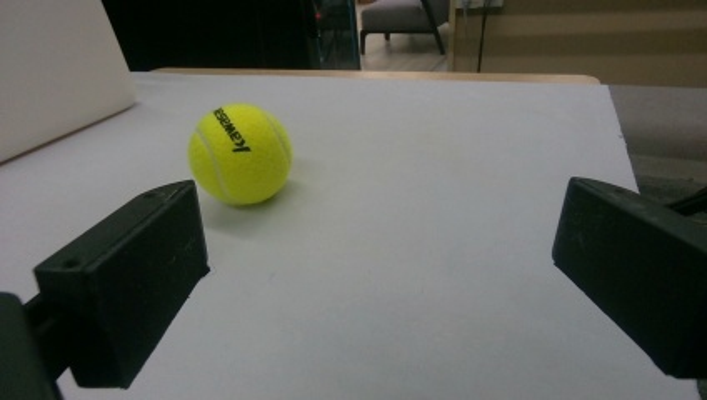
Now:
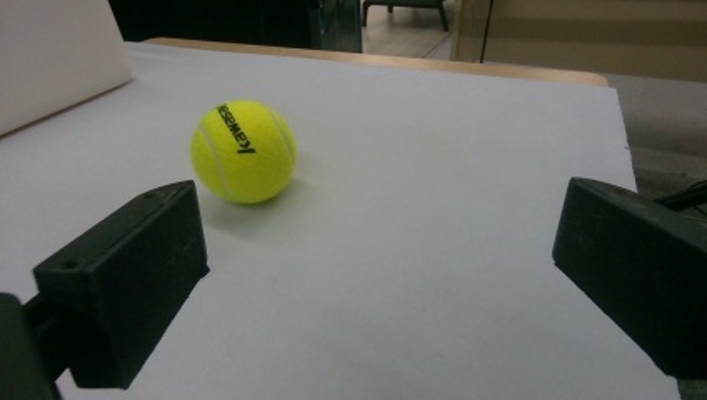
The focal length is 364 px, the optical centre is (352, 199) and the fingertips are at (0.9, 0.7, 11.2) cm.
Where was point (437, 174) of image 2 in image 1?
[434, 171]
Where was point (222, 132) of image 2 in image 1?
[218, 132]
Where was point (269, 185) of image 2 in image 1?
[265, 184]
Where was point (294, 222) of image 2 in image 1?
[291, 220]
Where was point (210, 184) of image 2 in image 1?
[208, 185]
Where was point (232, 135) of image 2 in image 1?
[227, 135]
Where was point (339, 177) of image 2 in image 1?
[335, 178]
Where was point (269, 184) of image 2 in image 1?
[265, 182]
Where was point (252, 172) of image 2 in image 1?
[248, 170]
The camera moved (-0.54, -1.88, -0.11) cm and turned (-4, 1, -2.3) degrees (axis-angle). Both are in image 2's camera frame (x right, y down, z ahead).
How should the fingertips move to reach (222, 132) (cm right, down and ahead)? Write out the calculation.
In image 1: (218, 132)
Lens distortion: small
Without the rotation = (218, 132) rotated by (4, -1, 2.3) degrees = (212, 99)
Parallax in y = 99 - 132 = -33 px
Pixels from centre = 99 - 199 = -100 px
Depth = (focal length · move down - pixels from centre · move ahead) / parallax = (364 · (-1.88) - (-100) · (-0.11)) / (-33) = (-684.32 - 11) / (-33) = -695.32 / (-33) = 21.1 cm
Right of the camera = (x - centre x) · depth / focal length = (222 - 352) · 21.1 / 364 = -7.5 cm
Down from the camera = (y - centre y) · depth / focal length = (132 - 199) · 21.1 / 364 = -3.9 cm
From the fingertips = (right, down, depth) - fingertips = (-7.5, -3.9, 21.1) - (0.9, 0.7, 11.2) = (-8.4, -4.6, 9.9) cm
If I closed now, would that point be between the fingertips? no
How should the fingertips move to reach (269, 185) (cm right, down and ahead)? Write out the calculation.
In image 1: (265, 184)
Lens distortion: small
Without the rotation = (265, 184) rotated by (4, -1, 2.3) degrees = (259, 155)
Parallax in y = 155 - 185 = -30 px
Pixels from centre = 155 - 199 = -44 px
Depth = (focal length · move down - pixels from centre · move ahead) / parallax = (364 · (-1.88) - (-44) · (-0.11)) / (-30) = (-684.32 - 4.84) / (-30) = -689.16 / (-30) = 23.0 cm
Right of the camera = (x - centre x) · depth / focal length = (269 - 352) · 23.0 / 364 = -5.2 cm
Down from the camera = (y - centre y) · depth / focal length = (185 - 199) · 23.0 / 364 = -0.9 cm
From the fingertips = (right, down, depth) - fingertips = (-5.2, -0.9, 23.0) - (0.9, 0.7, 11.2) = (-6.1, -1.6, 11.8) cm
If I closed now, would that point be between the fingertips? no
